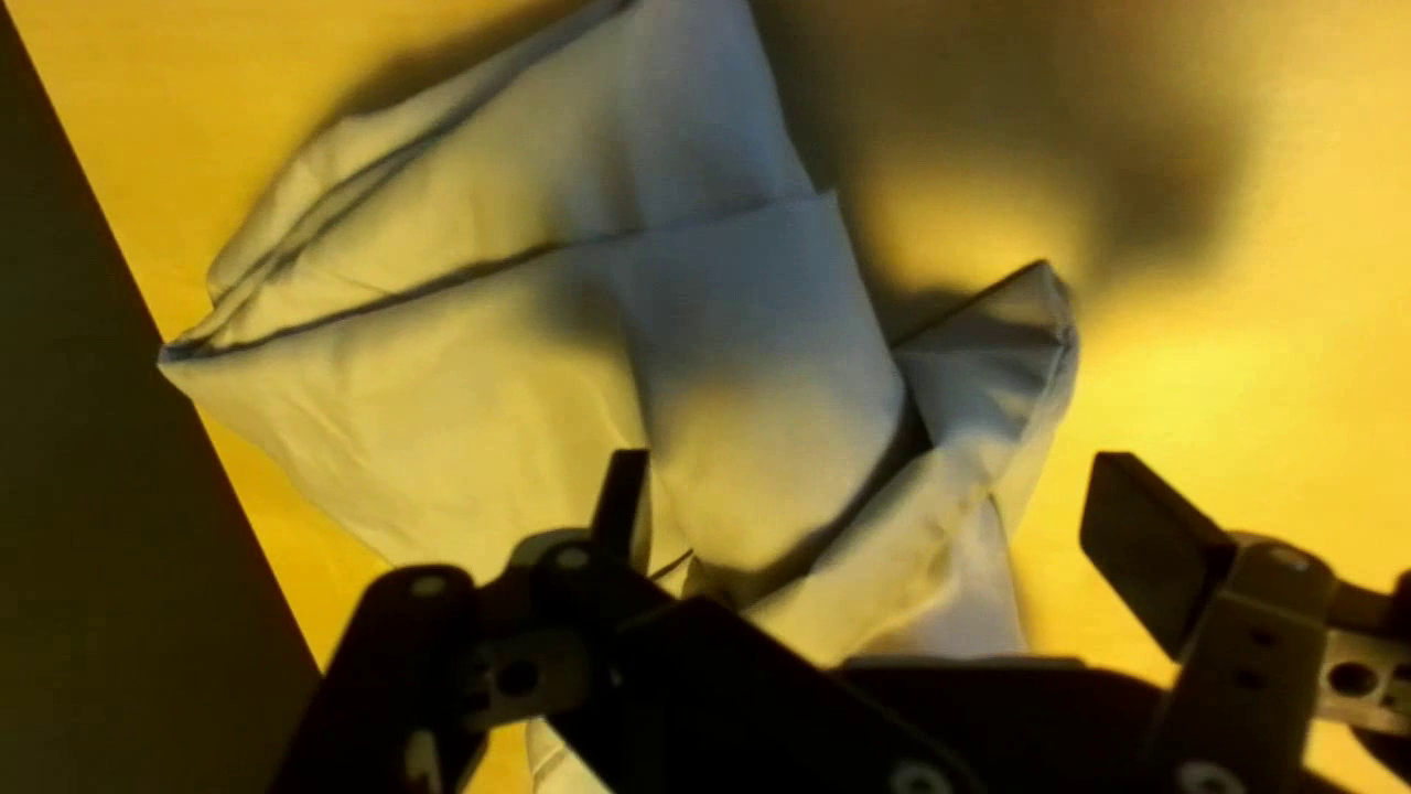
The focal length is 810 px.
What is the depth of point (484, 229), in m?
0.163
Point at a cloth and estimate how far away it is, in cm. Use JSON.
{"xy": [536, 282], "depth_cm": 16.1}
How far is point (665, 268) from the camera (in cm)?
15.5
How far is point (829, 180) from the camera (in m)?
0.201
